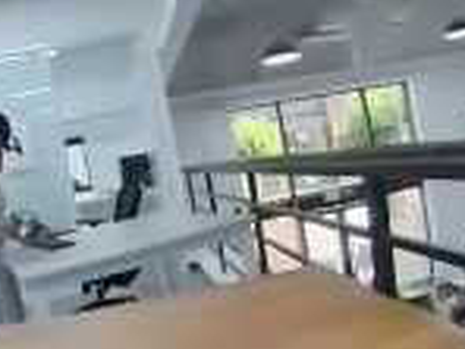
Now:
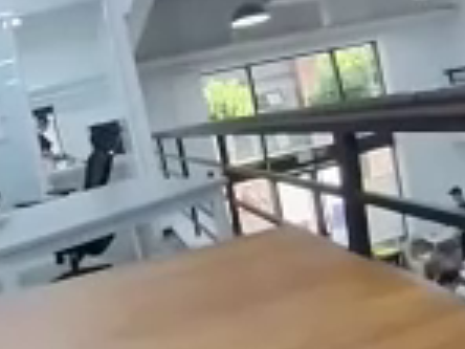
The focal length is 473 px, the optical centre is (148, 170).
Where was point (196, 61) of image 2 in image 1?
[227, 97]
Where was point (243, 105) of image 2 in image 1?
[272, 142]
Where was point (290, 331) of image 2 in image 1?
out of view
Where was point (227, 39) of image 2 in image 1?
[258, 76]
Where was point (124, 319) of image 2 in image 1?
out of view
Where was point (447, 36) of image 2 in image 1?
out of view
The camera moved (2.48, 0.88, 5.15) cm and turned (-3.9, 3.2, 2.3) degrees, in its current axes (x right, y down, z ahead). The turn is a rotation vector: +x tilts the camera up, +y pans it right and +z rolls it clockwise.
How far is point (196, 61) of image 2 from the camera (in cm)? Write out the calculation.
In image 1: (227, 97)
Lens distortion: small
Corrected for the turn = (227, 97) rotated by (3.9, -3.2, -2.3) degrees = (197, 62)
Shift in x = 197 - 196 = 1 px, too small to triangulate
Estimated depth ≈ 583.2 cm
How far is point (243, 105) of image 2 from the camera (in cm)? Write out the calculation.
In image 1: (272, 142)
Lens distortion: small
Corrected for the turn = (272, 142) rotated by (3.9, -3.2, -2.3) degrees = (243, 106)
Shift in y = 106 - 105 = 1 px, too small to triangulate
Estimated depth ≈ 597.5 cm
